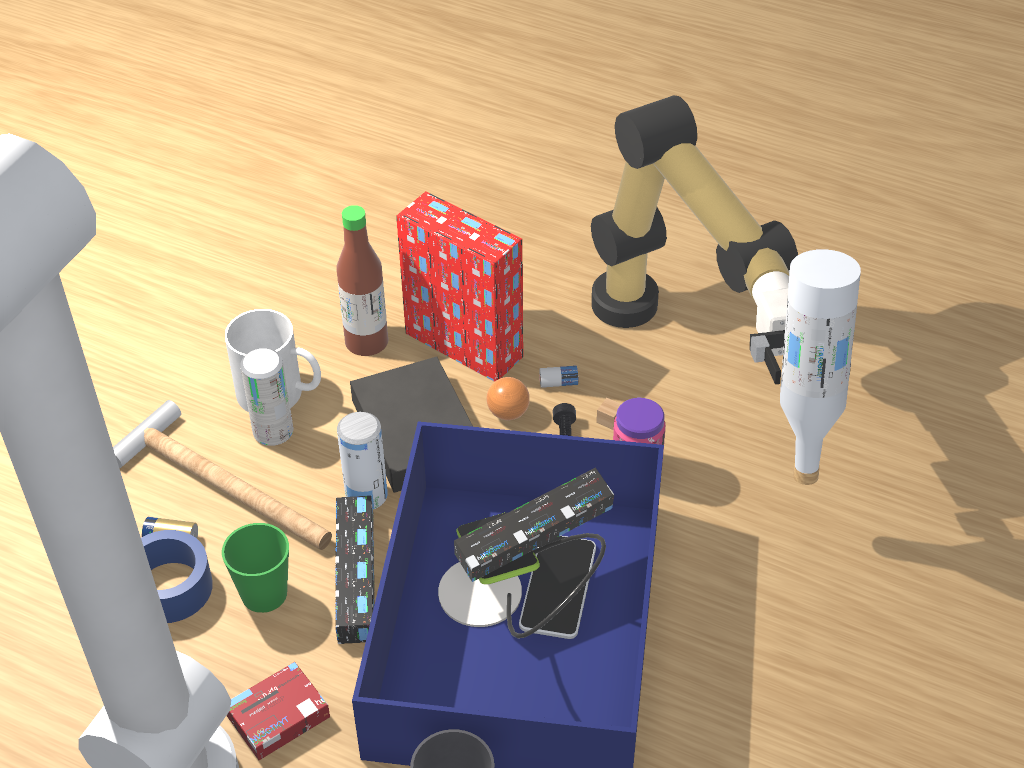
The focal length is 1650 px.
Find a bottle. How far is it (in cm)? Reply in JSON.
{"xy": [817, 350], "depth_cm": 182.0}
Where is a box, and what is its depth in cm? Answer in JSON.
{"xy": [533, 524], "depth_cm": 190.8}
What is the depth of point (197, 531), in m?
2.037
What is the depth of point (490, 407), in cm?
215.0
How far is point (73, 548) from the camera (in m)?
1.444
